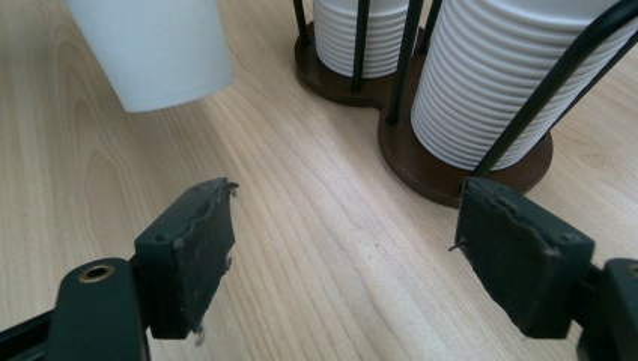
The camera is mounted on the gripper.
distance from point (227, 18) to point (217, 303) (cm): 25.4
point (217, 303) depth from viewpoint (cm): 17.5
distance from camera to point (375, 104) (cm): 23.2
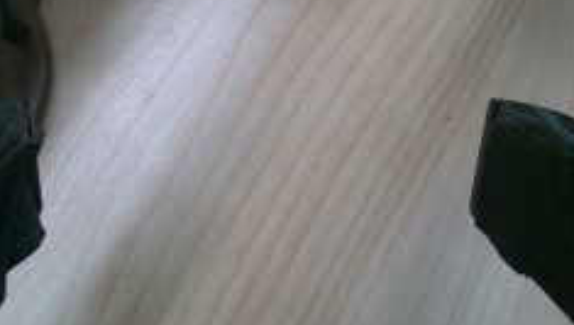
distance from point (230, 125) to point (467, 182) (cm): 8.0
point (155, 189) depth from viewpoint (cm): 15.9
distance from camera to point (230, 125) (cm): 17.1
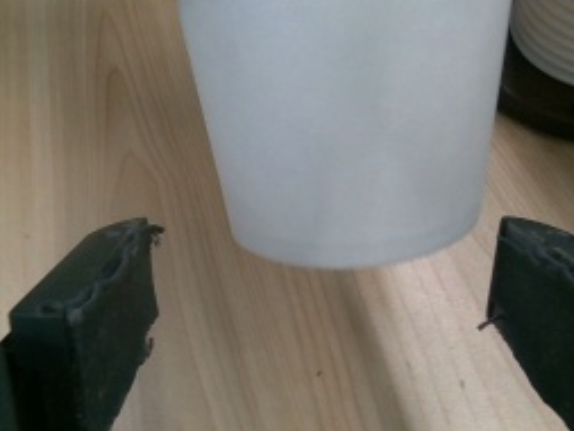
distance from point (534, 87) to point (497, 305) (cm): 14.0
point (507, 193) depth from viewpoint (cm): 19.3
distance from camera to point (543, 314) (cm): 8.3
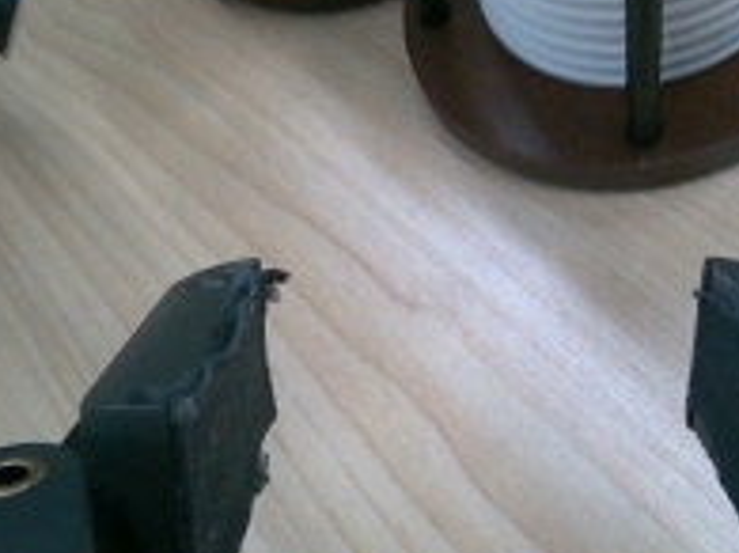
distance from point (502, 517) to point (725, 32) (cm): 11.1
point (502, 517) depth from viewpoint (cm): 16.2
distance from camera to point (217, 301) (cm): 8.9
